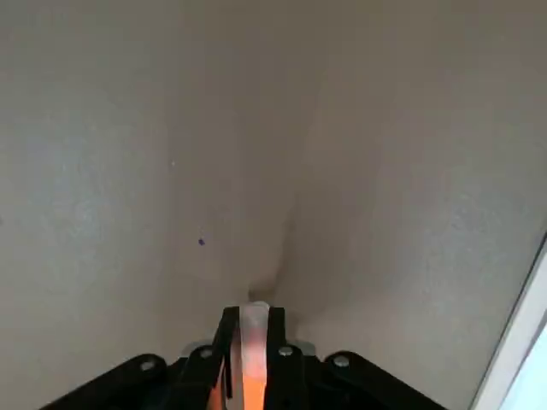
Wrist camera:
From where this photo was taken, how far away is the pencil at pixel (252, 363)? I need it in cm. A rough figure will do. about 16 centimetres
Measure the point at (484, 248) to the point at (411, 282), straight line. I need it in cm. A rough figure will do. about 3 centimetres
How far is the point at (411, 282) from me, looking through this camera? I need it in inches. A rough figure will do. about 6 inches
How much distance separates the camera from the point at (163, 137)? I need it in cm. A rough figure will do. about 14 centimetres
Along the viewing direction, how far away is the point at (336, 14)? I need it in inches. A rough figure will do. about 5 inches
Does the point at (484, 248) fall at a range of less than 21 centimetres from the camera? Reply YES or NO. YES
